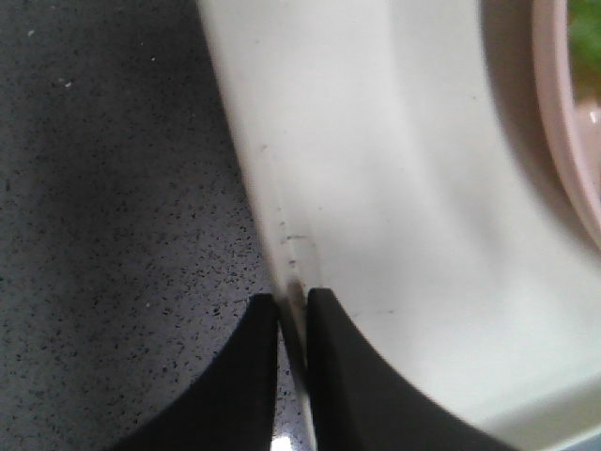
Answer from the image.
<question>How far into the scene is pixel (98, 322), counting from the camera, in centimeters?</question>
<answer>26.2 centimeters</answer>
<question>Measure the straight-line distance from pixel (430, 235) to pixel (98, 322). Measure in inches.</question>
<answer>8.0 inches</answer>
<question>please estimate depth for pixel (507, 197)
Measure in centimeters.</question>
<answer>14.6 centimeters</answer>
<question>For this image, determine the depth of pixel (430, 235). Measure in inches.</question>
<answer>5.5 inches</answer>
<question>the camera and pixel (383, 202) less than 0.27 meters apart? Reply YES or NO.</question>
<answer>YES</answer>
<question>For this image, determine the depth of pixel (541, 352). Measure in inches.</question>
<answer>5.7 inches</answer>
